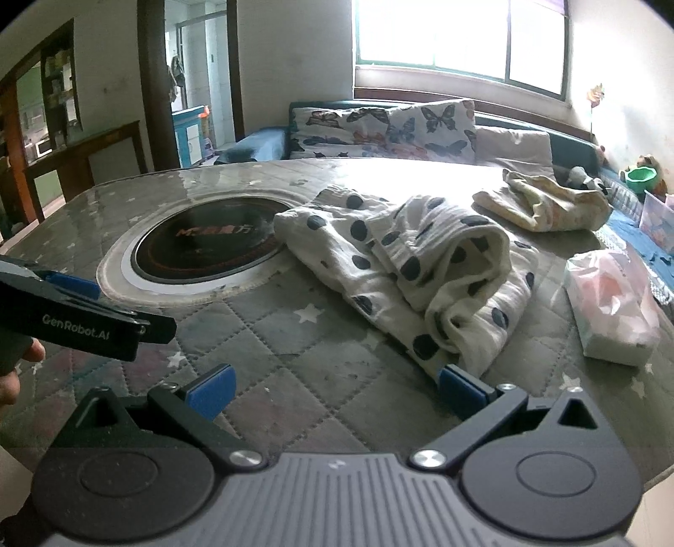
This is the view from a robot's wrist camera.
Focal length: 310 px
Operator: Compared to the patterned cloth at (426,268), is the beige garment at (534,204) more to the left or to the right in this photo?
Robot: right
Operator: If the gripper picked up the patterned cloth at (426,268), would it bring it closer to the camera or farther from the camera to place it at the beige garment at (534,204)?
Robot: farther
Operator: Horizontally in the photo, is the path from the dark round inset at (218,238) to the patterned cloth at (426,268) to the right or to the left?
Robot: right
